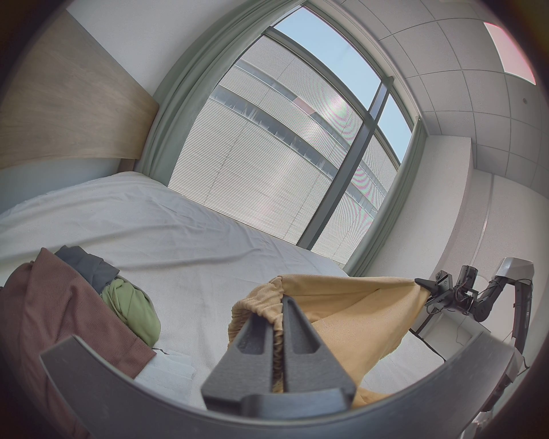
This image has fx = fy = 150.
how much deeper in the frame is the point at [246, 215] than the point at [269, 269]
Relative to the point at [269, 269], the point at [246, 215] is further back by 606 mm.
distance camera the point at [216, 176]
The estimated depth of the point at [216, 176] from the camera is 1065 mm.
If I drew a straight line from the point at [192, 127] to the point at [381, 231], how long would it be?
Straight-line distance, the point at [192, 127] to the point at [381, 231]: 2256 mm.
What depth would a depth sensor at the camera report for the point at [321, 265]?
The camera is separated from the point at [321, 265] by 1142 mm.
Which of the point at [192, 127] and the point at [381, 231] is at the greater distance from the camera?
Ranking the point at [192, 127] and the point at [381, 231] by depth, the farther comes out as the point at [381, 231].
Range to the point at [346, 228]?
Measured from the camera, the point at [346, 228] is 1601 mm away.
